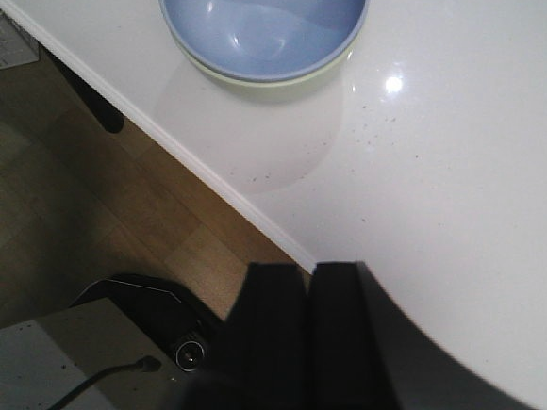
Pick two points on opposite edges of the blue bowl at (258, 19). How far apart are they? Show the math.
Actual size ≈ 12.8 cm
Opposite edges: (166, 20), (363, 20)
Size in the image = 363 - 166 = 197 px
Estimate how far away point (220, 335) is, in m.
0.085
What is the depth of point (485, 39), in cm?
37.9
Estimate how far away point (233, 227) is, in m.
1.227
